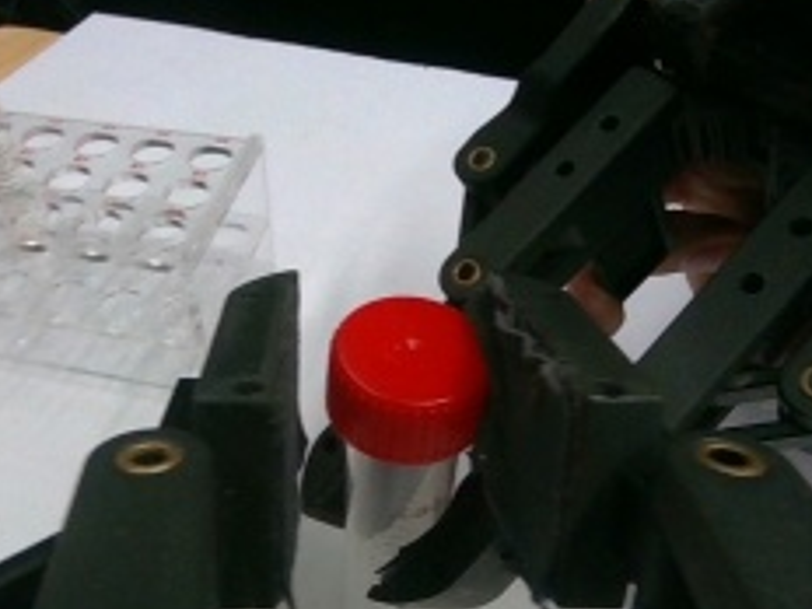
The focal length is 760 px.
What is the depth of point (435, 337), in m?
0.10
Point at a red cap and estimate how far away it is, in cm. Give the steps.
Pixel: (407, 369)
Edge pixels: (406, 299), (406, 463)
Apparent size = 463 - 299 = 164 px
Physical size: about 2.2 cm
Depth = focal length * physical size / apparent size = 760 * 2.2 / 164 = 10.2 cm
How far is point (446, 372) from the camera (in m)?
0.10
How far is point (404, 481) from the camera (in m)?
0.10
